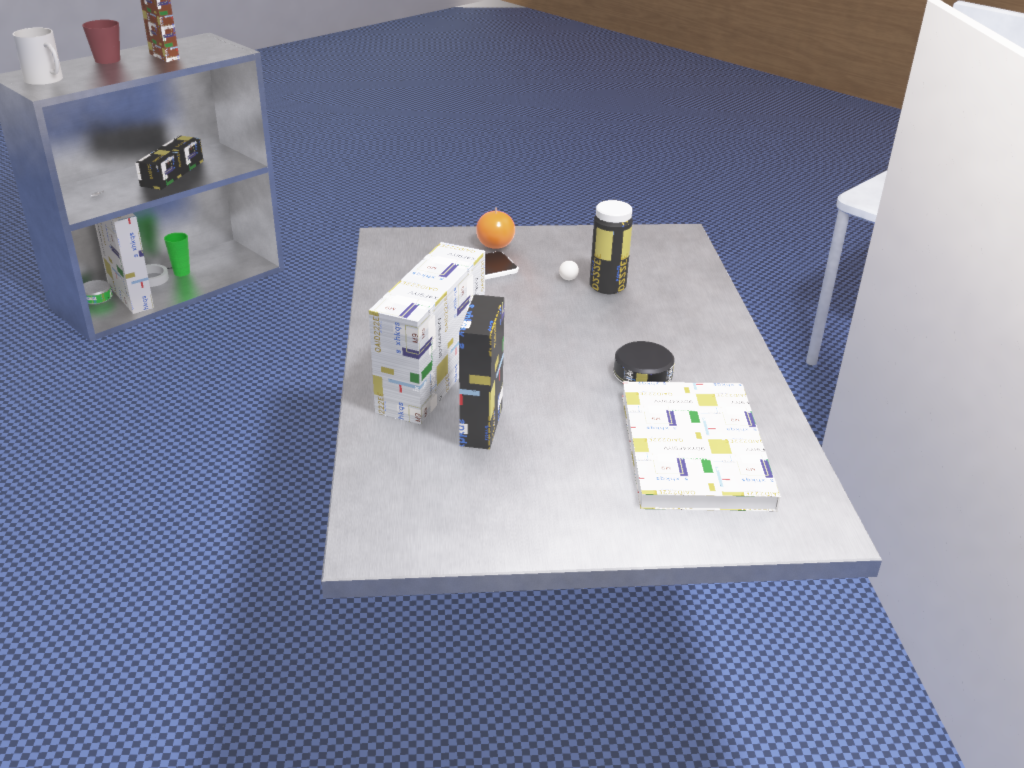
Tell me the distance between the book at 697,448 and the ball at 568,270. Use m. about 0.50m
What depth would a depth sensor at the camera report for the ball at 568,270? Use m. about 1.70m
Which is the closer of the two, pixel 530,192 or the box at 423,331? the box at 423,331
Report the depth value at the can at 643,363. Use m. about 1.45m
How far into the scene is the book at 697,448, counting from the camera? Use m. about 1.30m
